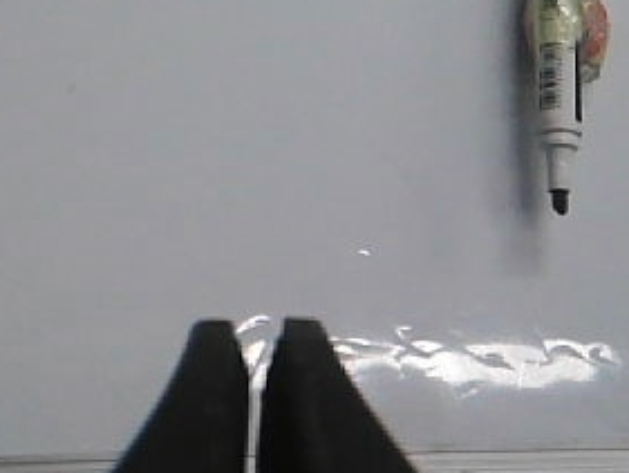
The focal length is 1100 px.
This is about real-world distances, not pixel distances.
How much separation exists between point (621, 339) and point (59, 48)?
8.37 inches

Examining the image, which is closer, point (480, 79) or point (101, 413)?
point (101, 413)

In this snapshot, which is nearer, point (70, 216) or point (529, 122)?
point (70, 216)

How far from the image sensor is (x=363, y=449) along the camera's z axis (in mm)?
90

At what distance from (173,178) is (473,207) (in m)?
0.103

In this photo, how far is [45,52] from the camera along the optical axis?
36.9cm

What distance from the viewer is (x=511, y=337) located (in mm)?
377

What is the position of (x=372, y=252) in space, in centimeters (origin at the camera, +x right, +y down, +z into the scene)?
(1.9, 0.5, 37.5)

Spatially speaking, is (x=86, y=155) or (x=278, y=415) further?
(x=86, y=155)

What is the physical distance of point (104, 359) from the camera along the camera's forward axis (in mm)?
358

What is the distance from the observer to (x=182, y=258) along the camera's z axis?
0.366m

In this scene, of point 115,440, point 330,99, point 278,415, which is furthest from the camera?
point 330,99

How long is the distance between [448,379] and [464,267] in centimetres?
3.7

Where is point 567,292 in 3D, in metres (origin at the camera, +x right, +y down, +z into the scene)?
(0.084, 0.018, 0.382)

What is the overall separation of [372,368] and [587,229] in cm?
8.9

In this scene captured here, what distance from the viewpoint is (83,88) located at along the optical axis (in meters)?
0.369

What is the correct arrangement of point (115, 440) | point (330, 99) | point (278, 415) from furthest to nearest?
point (330, 99) > point (115, 440) > point (278, 415)

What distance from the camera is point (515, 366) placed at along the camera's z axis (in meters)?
0.376

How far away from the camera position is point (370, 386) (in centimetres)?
36.9

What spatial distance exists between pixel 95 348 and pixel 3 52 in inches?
4.10

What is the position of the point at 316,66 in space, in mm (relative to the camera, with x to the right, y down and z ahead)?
(1, -59, 382)

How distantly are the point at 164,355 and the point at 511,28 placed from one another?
0.548ft

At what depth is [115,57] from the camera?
14.67 inches
